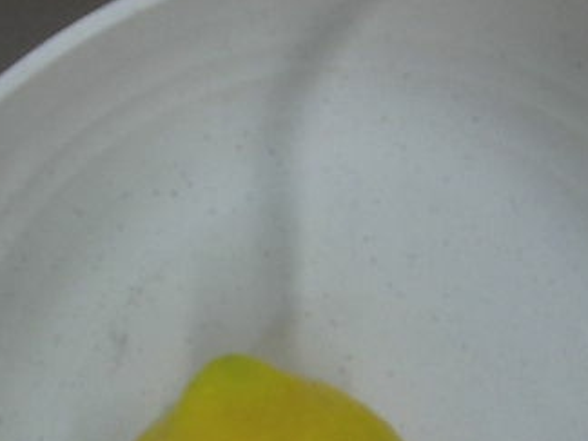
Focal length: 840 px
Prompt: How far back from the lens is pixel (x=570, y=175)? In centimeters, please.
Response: 16.7 cm

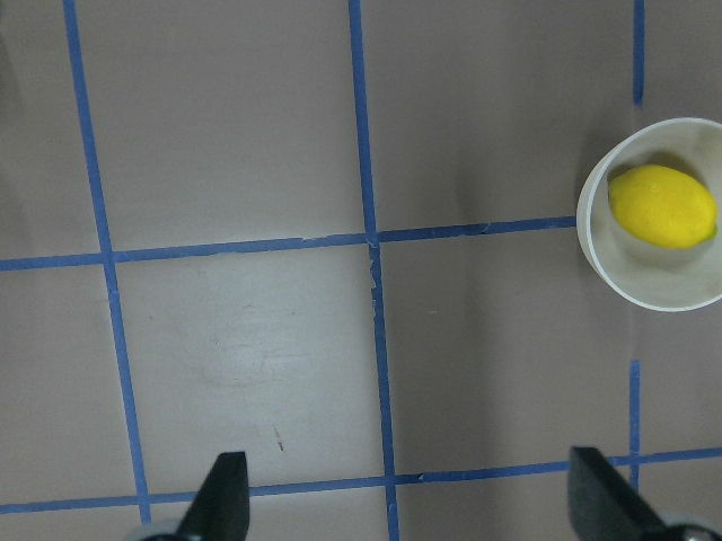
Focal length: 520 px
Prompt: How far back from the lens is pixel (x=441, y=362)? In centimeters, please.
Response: 49.6 cm

